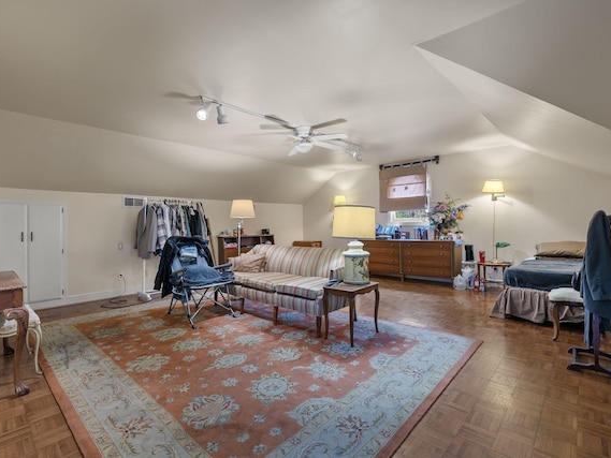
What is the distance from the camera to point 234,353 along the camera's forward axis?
2.91 metres

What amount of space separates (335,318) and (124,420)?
2.64 meters

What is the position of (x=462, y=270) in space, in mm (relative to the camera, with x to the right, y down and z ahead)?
(2908, 781, 5917)

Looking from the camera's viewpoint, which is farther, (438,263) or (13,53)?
(438,263)

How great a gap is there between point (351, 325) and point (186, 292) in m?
2.05

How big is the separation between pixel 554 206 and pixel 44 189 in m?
8.15

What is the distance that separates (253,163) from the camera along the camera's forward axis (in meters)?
6.17

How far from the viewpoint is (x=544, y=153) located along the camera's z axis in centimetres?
513

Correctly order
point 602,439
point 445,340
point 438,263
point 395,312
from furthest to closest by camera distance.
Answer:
point 438,263
point 395,312
point 445,340
point 602,439

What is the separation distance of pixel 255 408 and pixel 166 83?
2797 mm

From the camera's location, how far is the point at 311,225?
345 inches

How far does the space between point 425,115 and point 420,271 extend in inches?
132

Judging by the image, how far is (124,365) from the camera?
266 centimetres

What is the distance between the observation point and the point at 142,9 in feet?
6.03

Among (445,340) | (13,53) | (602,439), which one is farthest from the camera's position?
(445,340)

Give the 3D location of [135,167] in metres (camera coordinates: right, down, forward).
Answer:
(-2.76, -0.99, 4.95)

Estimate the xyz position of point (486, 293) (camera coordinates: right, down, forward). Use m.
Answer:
(3.07, 1.09, 5.40)

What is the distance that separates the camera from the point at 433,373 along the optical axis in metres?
2.55

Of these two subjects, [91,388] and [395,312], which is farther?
[395,312]

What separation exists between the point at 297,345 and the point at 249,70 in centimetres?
259

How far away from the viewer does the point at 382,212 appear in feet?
24.0

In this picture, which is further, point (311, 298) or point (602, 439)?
point (311, 298)

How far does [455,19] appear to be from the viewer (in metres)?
2.02
